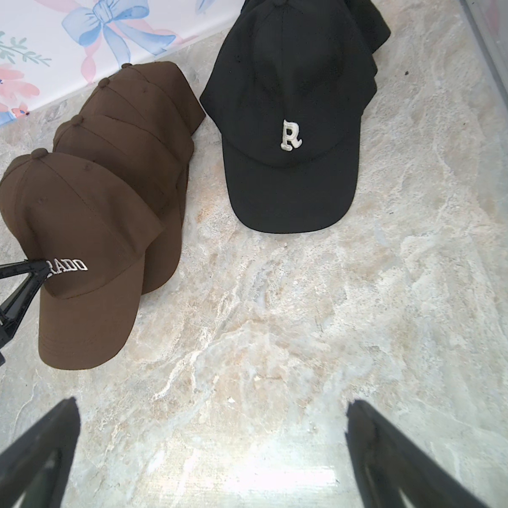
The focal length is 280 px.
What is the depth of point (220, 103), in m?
0.385
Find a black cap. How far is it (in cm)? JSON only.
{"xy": [290, 90], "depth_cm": 29.8}
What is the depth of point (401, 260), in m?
0.338
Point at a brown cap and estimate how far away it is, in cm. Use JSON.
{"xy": [78, 219], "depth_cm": 29.1}
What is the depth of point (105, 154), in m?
0.331
